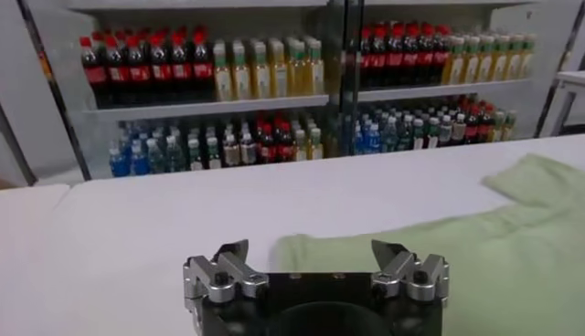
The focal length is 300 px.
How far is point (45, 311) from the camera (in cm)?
26.9
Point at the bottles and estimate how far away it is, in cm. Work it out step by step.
Location: (226, 76)
Edges: (219, 40), (224, 100)
Size in the image = sqrt((224 - 219)^2 + (100 - 40)^2) = 60 px
True size ≈ 22.1 cm
Distance from the camera = focal length * true size / size in the image = 300 * 22.1 / 60 = 110.5 cm
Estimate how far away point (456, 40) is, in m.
1.25
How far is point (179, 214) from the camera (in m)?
0.40
